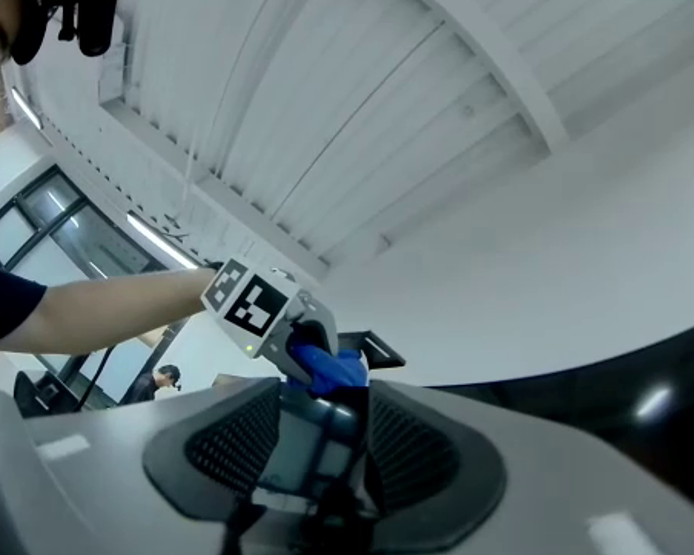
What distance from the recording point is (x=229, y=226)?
205.8 centimetres

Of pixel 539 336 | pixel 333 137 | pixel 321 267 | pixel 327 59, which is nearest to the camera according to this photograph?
pixel 539 336

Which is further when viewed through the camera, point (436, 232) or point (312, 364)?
point (436, 232)

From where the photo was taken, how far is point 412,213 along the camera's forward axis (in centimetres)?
140.3

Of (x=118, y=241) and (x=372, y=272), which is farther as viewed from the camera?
(x=118, y=241)

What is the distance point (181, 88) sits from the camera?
108.0cm

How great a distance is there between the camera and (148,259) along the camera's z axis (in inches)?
101.92

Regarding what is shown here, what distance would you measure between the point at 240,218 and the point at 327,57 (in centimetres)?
123.9

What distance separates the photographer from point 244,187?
1633mm

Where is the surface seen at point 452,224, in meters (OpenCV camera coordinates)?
(0.530, -0.262, 1.110)

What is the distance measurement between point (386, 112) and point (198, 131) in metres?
1.336

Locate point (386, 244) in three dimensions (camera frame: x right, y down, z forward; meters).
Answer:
(0.265, -0.222, 1.552)

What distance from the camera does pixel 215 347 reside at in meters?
2.638

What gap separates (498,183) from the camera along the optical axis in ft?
3.216

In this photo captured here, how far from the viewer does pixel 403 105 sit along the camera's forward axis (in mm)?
962

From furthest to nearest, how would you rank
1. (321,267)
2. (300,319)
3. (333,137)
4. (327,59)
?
1. (321,267)
2. (333,137)
3. (327,59)
4. (300,319)

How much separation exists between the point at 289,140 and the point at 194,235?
1.882 meters

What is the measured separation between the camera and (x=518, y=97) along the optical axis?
2.175 feet

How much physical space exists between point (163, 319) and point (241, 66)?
1.484 m

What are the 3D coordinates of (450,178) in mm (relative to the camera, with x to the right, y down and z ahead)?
(577, -539, 1176)

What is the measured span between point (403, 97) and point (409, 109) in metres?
0.067

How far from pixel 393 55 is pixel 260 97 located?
77.1cm

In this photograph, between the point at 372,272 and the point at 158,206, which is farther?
the point at 158,206
